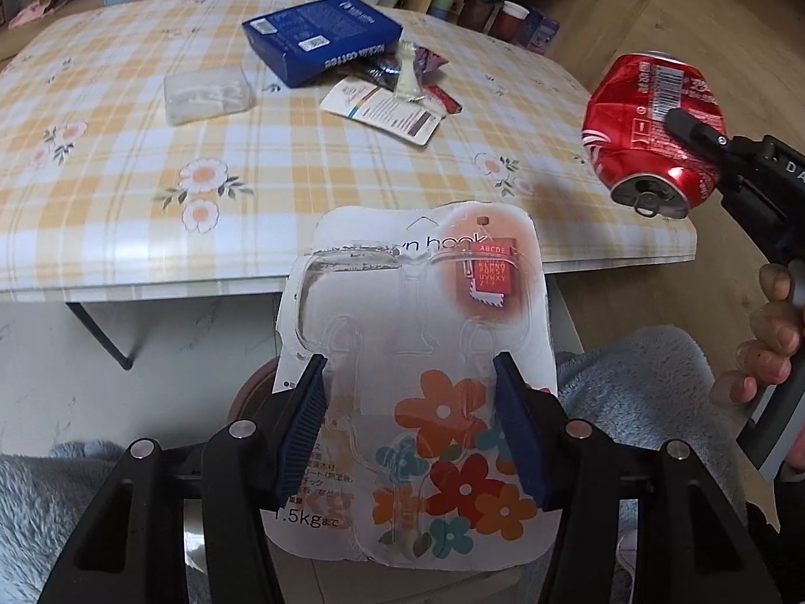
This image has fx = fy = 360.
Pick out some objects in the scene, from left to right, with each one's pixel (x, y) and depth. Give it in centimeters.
1. clear plastic case: [189, 97]; 26.5 cm
2. clear plastic case: [460, 308]; 13.6 cm

